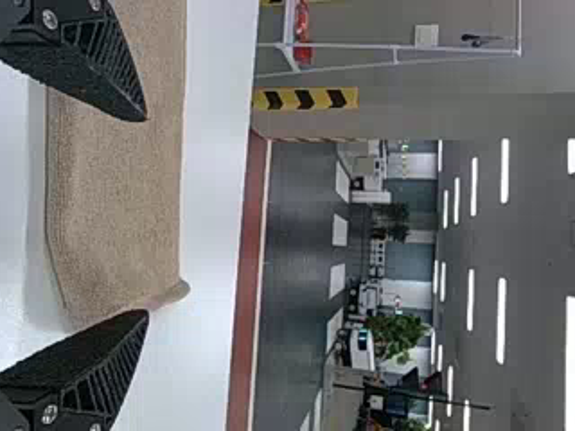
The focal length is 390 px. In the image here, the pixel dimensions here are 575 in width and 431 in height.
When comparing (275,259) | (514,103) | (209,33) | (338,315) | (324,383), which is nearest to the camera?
(209,33)

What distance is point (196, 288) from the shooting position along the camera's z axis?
489 mm

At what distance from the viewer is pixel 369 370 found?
20.978 ft

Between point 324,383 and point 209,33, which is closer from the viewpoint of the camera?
point 209,33

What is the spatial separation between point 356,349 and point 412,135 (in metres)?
5.258

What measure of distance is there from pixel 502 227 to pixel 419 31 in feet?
16.251

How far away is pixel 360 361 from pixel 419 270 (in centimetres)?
722.0

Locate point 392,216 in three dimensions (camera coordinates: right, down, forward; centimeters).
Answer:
(363.0, 3.2, 1332.4)

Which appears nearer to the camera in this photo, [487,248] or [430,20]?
[430,20]

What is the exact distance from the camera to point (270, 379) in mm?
3559

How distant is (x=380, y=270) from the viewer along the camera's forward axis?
13492 millimetres

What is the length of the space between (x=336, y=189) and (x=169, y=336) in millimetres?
6646

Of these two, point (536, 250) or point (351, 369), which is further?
point (351, 369)

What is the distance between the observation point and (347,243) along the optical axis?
28.009 ft

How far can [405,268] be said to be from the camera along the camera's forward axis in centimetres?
1332.6

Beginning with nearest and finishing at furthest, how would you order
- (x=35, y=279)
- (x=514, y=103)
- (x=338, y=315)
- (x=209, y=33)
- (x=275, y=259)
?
(x=35, y=279)
(x=209, y=33)
(x=514, y=103)
(x=275, y=259)
(x=338, y=315)

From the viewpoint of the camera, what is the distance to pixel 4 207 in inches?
9.56

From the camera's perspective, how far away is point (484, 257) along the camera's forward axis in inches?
283.79

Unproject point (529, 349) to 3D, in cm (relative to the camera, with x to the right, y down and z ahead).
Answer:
(295.2, 163.6, 463.2)

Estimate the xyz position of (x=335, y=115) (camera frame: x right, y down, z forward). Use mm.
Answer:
(299, -621, 2419)

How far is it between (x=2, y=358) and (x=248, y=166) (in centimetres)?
269.4

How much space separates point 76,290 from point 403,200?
44.072ft

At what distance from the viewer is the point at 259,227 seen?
3105mm
